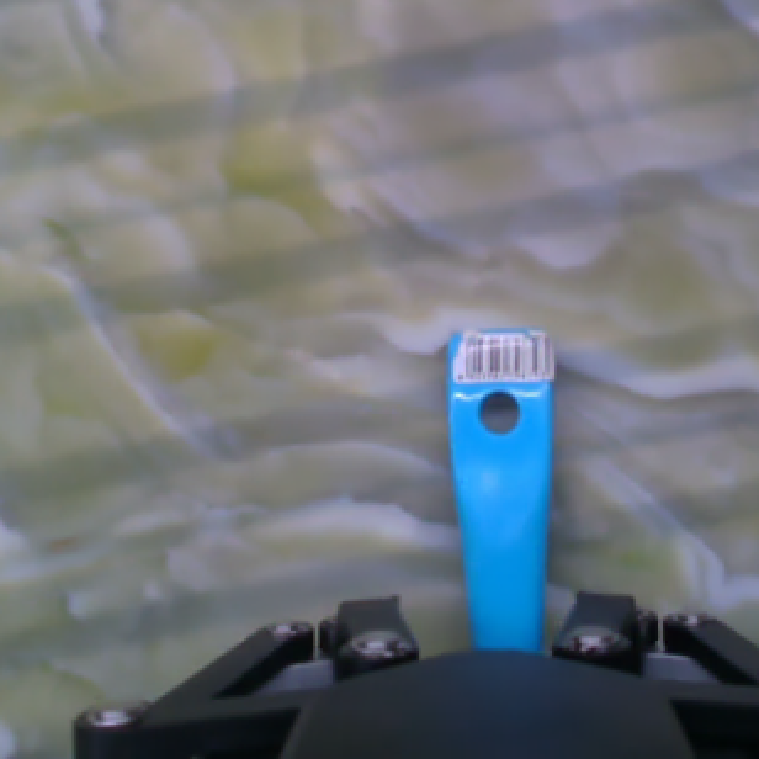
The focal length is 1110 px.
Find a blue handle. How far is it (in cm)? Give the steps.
Pixel: (496, 459)
Endpoints: (457, 492), (548, 492)
Span in the image = 548 − 457 = 91 px
True span ≈ 2.2 cm
Depth = focal length × true span / span in the image = 1110 × 2.2 / 91 = 26.8 cm
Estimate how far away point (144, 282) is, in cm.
27.3
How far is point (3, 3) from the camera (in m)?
0.27
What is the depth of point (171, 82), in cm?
27.0
